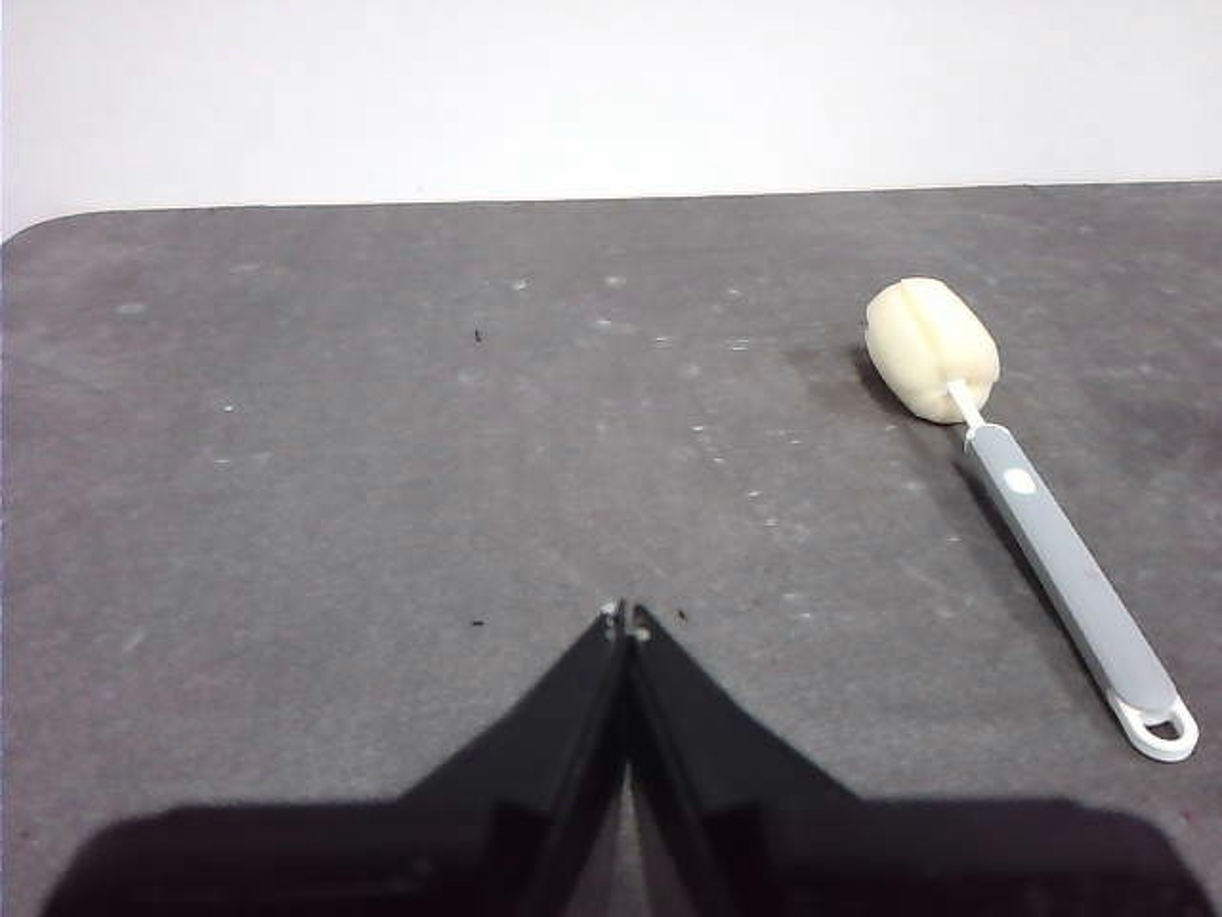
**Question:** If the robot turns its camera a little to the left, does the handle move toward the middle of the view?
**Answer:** no

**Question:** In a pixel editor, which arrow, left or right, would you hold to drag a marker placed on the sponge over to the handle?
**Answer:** right

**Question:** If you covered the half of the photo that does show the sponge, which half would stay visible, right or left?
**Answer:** left

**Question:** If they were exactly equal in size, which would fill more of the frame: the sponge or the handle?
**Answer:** the handle

